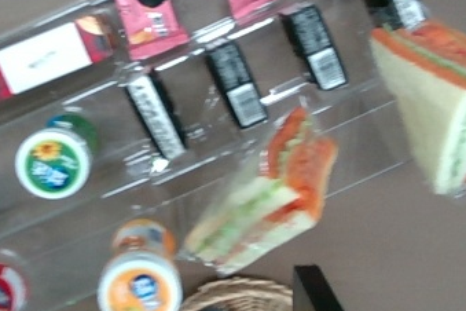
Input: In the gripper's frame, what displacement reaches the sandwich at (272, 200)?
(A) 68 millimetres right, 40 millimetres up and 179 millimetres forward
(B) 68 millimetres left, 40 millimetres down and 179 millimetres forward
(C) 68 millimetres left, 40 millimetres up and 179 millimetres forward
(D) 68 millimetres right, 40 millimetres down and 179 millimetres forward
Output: D
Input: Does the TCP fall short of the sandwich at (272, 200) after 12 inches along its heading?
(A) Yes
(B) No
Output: B
